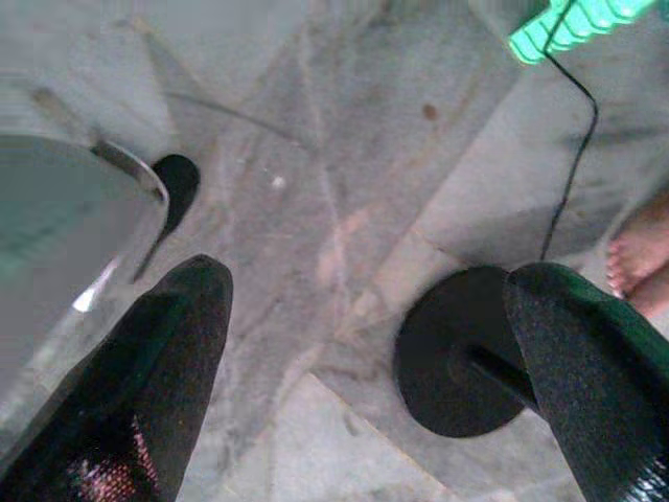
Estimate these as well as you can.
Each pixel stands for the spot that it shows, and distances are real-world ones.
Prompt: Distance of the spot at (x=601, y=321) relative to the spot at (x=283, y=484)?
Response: The distance is about 73.2 centimetres.

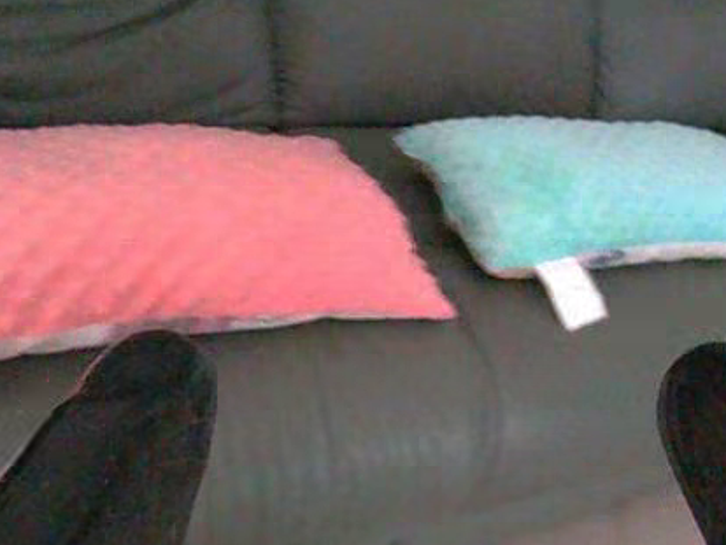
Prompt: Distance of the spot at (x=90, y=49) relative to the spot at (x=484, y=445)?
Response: The distance is about 55.6 centimetres.

